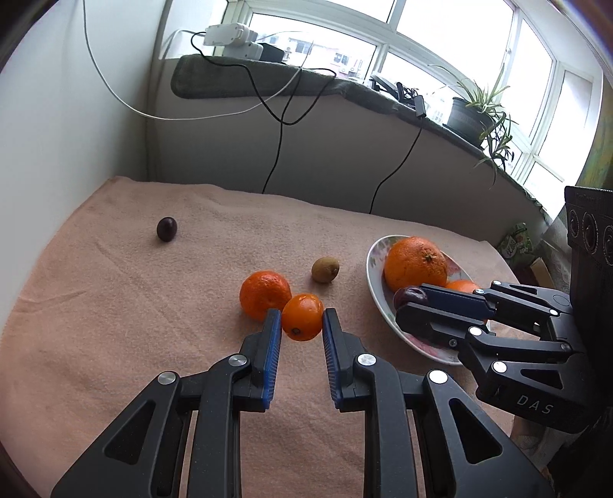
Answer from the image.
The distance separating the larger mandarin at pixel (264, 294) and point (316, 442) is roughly 115 mm.
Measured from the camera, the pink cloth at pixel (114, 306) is 148 mm away.
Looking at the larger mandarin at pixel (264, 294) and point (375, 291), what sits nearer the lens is the larger mandarin at pixel (264, 294).
